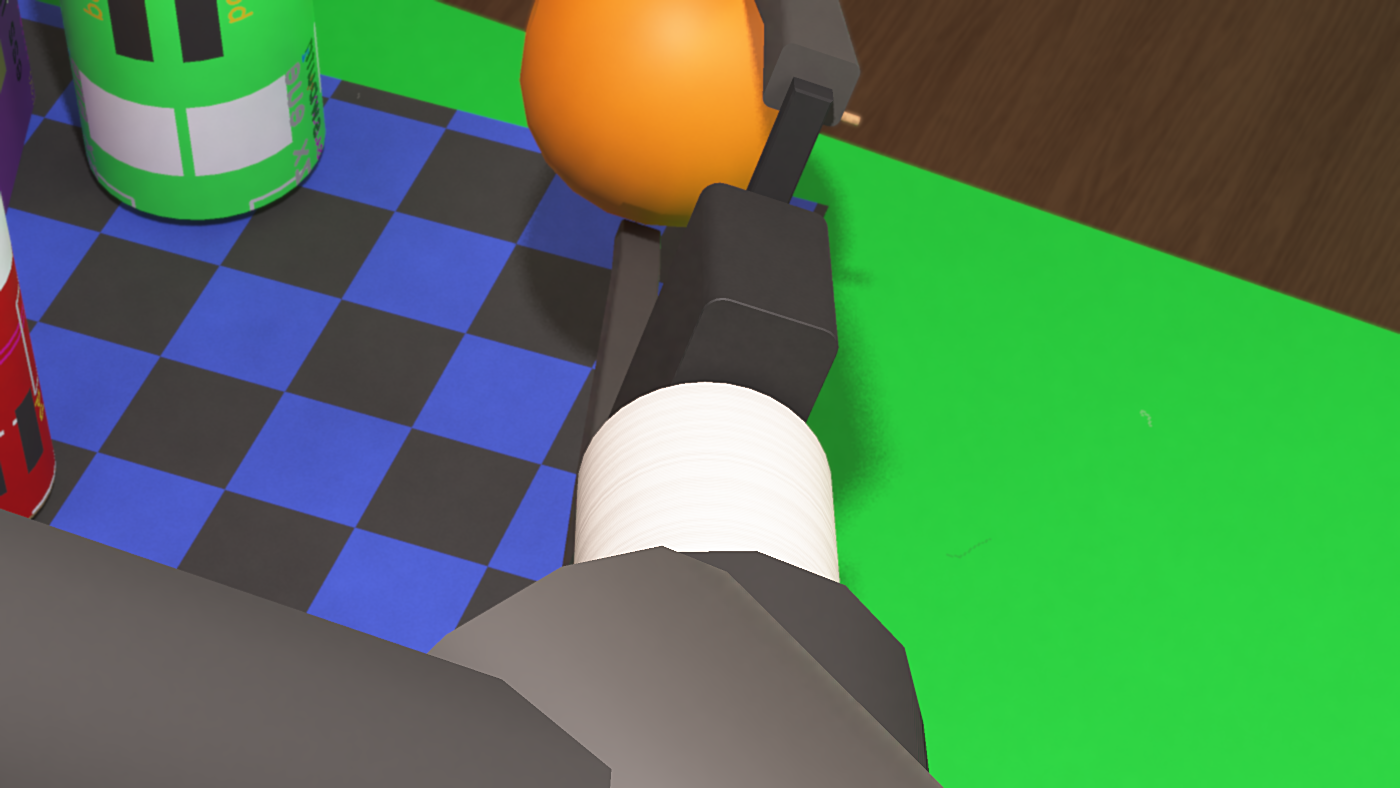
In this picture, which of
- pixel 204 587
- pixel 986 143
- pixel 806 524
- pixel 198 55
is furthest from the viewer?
pixel 986 143

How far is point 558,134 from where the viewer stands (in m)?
0.75

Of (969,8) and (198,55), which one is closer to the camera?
(198,55)

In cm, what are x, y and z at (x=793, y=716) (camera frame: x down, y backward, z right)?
(4.8, -46.9, 1.4)

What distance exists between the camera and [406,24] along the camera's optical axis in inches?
38.66

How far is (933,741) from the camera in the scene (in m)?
0.80

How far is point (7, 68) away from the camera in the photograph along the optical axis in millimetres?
916

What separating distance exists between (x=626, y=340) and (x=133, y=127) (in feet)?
0.70

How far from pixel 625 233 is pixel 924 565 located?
132mm

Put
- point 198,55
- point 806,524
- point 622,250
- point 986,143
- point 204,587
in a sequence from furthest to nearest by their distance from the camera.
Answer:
point 986,143, point 198,55, point 622,250, point 806,524, point 204,587

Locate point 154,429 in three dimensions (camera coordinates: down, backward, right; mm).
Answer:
(10, -865, -150)

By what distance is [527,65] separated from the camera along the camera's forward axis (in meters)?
0.76

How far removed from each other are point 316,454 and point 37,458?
7.6 centimetres

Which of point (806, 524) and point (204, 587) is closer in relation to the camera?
point (204, 587)

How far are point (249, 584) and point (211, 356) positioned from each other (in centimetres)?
8.4

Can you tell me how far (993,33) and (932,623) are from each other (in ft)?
4.17

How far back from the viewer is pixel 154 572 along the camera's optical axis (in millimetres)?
448

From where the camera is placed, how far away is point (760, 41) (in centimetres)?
73.5

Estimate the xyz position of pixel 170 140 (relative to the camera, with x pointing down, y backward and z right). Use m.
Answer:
(-0.072, -0.890, -0.150)

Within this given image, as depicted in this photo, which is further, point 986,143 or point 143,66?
point 986,143

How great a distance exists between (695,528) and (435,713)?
113 mm

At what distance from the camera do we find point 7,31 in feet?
3.00

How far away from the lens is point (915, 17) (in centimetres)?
206.4
